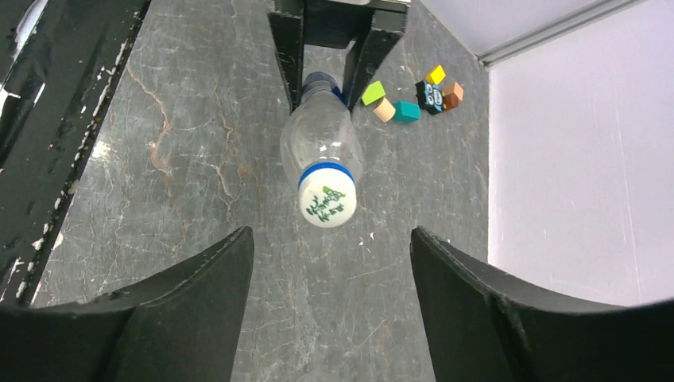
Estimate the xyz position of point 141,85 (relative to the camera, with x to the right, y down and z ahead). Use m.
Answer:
(-0.184, -0.102, 0.325)

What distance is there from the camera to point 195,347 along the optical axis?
0.287 feet

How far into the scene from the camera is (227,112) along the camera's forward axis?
0.38m

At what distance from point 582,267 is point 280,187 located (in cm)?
56.9

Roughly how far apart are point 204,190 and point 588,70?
2.594ft

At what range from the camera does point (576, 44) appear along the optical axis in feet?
2.43

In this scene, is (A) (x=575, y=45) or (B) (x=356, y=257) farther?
(A) (x=575, y=45)

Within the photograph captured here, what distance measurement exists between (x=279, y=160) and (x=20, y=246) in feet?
0.81

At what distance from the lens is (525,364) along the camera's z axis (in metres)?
0.06

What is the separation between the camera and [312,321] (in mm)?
412

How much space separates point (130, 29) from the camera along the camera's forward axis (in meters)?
0.33

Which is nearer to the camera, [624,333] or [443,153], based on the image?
[624,333]

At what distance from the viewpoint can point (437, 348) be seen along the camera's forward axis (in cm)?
11.0

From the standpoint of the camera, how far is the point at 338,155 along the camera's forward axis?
0.21 metres

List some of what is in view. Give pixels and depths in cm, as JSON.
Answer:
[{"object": "white cap", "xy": [327, 201], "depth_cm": 17.4}]

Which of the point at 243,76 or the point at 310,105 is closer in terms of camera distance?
the point at 310,105

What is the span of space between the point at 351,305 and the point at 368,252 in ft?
0.25

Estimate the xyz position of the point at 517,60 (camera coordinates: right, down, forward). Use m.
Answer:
(0.450, -0.325, 0.841)
